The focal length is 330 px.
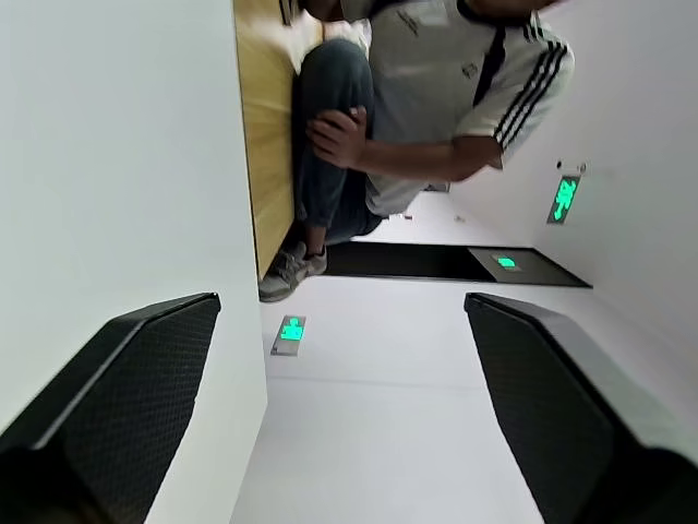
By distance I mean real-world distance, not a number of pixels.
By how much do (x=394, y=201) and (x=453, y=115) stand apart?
243mm

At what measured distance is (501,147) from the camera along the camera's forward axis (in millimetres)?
753

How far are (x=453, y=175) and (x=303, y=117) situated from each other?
1.217 feet

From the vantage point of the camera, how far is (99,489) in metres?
0.058

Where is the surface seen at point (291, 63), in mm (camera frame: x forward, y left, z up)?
(645, 106, 423)

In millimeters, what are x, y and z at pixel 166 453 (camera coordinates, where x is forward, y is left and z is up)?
(78, 42, -40)

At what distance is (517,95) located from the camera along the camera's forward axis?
723mm

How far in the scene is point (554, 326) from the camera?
0.223 ft

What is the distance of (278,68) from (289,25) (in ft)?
0.457

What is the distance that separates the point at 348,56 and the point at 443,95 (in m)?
0.241

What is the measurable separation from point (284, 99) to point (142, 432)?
64.4cm

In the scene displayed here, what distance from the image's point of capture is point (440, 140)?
0.815 metres

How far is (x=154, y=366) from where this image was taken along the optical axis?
0.072 m

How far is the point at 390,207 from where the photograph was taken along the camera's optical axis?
0.922 m

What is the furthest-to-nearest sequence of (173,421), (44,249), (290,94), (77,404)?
(290,94) > (44,249) > (173,421) > (77,404)

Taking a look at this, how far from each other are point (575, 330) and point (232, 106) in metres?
0.391

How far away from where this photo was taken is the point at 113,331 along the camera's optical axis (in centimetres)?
6.7

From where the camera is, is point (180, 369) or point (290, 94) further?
point (290, 94)

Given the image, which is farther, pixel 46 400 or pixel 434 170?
pixel 434 170

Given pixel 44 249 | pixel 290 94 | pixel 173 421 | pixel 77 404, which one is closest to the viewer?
pixel 77 404

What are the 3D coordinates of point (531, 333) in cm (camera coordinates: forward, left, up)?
(7.0, -3.9, -1.1)

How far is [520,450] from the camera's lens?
0.249 ft
